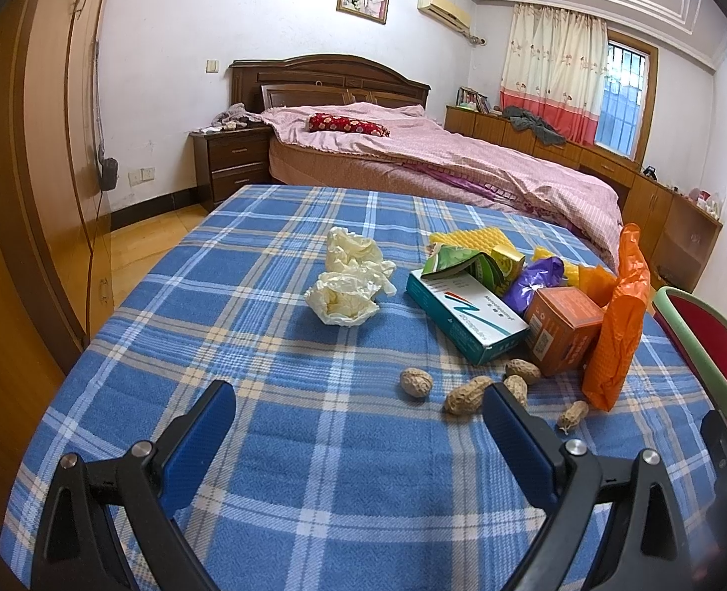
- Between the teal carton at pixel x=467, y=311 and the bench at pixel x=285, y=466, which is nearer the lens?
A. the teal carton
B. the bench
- B. the bench
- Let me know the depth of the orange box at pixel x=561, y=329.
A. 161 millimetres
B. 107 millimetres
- A. 161 millimetres
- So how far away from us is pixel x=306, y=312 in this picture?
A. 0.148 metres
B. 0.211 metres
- B. 0.211 metres
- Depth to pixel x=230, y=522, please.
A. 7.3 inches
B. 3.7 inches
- B. 3.7 inches
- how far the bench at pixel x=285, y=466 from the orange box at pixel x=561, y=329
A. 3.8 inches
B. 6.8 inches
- B. 6.8 inches
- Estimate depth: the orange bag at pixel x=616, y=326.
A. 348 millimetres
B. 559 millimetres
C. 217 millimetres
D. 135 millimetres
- D. 135 millimetres
